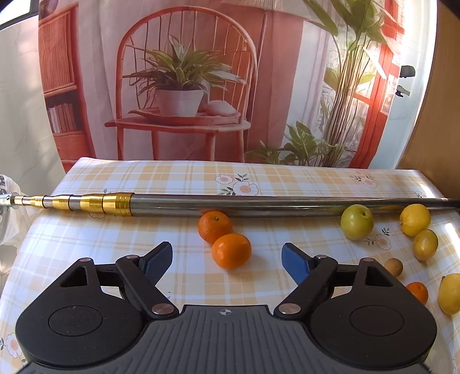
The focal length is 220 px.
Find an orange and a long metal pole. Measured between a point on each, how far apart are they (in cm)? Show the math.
Orange: at (232, 249), depth ≈ 20.2 cm
Long metal pole: at (125, 204), depth ≈ 24.4 cm
Difference across the image ≈ 13.6 cm
Depth difference = 24.4 − 20.2 = 4.2 cm
Distance = √(difference across the image² + depth difference²) = √(13.6² + 4.2²) = 14.2 cm
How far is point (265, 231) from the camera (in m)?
0.260
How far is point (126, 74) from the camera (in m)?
0.506
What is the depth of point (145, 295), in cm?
6.6
